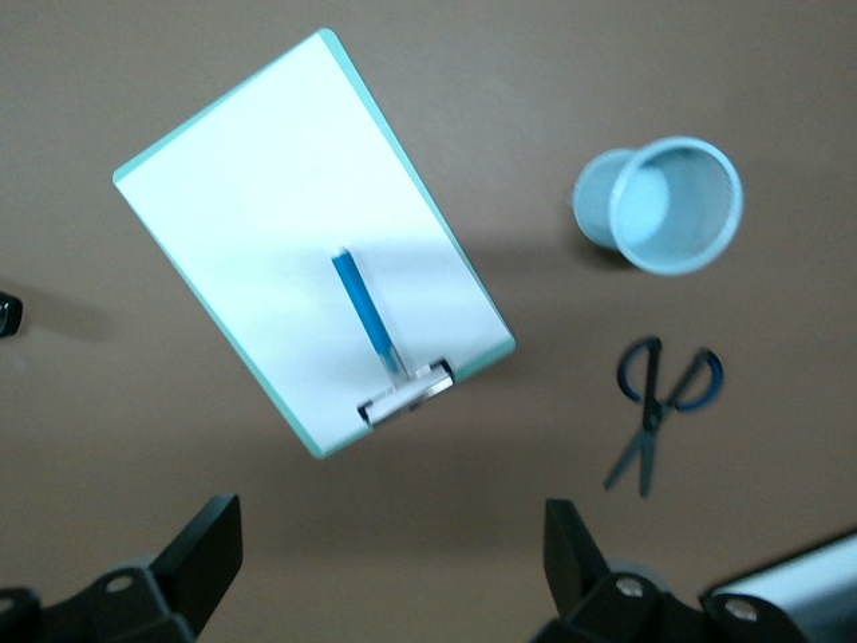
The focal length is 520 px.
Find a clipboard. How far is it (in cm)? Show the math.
Pixel: (289, 170)
Edges: (217, 325), (424, 185)
Size in pixels = √((424 − 217)² + (325 − 185)²) = 250 px
True size ≈ 22.2 cm
Depth = focal length × true size ÷ size in pixels = 520 × 22.2 ÷ 250 = 46.2 cm
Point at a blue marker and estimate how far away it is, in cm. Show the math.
Pixel: (343, 261)
Edges: (339, 253), (401, 383)
Size in pixels = √((401 − 339)² + (383 − 253)²) = 144 px
True size ≈ 13.1 cm
Depth = focal length × true size ÷ size in pixels = 520 × 13.1 ÷ 144 = 47.3 cm
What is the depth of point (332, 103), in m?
0.42
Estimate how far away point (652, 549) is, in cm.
53.1
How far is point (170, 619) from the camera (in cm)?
9.0
